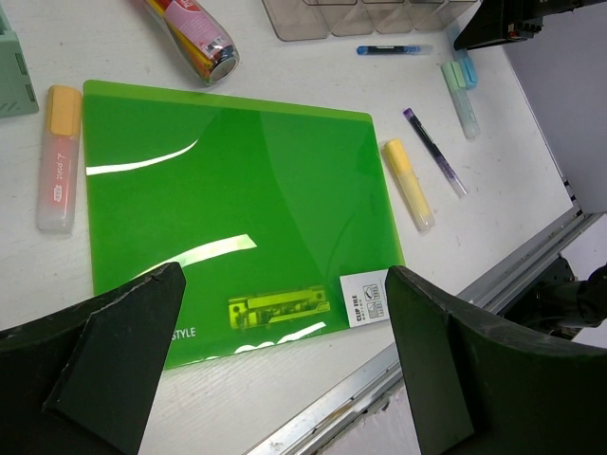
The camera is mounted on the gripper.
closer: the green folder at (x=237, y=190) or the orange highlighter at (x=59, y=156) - The orange highlighter
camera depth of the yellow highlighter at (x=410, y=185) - 0.451 metres
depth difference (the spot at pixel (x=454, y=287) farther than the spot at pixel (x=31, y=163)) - 0.185 metres
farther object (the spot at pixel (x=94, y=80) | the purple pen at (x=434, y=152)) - The purple pen at (x=434, y=152)
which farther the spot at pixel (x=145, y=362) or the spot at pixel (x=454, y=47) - The spot at pixel (x=454, y=47)
